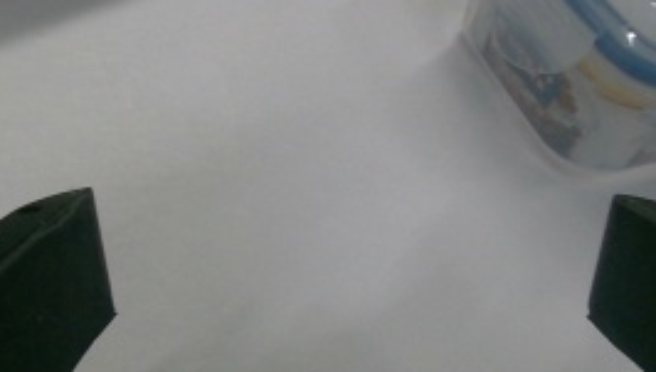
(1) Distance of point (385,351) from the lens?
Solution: 13.0 centimetres.
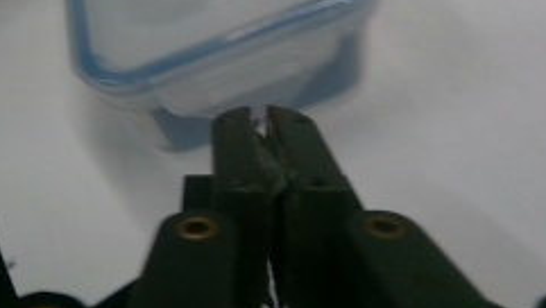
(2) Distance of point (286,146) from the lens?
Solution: 9.2 centimetres.
